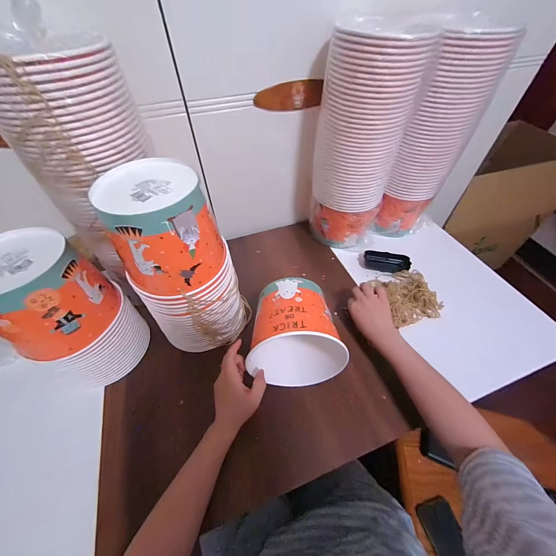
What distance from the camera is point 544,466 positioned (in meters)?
0.696

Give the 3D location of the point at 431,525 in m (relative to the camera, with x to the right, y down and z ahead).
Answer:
(0.333, 0.539, 0.553)

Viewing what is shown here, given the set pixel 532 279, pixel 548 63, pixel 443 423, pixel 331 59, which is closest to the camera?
pixel 443 423

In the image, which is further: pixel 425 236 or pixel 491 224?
pixel 491 224

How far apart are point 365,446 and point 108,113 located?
2.024 ft

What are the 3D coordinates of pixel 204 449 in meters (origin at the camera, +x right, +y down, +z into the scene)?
(-0.107, 0.252, 0.376)

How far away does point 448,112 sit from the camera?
48.1 cm

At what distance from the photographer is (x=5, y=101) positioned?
0.931 feet

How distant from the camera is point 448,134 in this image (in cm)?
51.6

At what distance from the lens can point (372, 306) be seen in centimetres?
49.4

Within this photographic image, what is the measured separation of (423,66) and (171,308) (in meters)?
0.549

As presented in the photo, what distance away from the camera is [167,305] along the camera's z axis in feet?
1.298

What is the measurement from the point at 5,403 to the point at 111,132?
1.655 feet

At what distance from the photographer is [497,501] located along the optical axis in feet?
0.873

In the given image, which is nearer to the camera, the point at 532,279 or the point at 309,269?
the point at 309,269

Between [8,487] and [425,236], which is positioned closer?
[8,487]

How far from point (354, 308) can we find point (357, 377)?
0.417 feet

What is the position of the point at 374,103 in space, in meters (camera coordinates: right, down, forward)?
(0.173, -0.313, 0.464)

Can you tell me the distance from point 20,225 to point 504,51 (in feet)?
2.890

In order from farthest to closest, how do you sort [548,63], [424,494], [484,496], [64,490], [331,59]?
[548,63] → [424,494] → [64,490] → [331,59] → [484,496]

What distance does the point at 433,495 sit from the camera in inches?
22.61

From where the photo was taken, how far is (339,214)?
615mm

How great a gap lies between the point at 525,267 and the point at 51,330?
7.195 feet
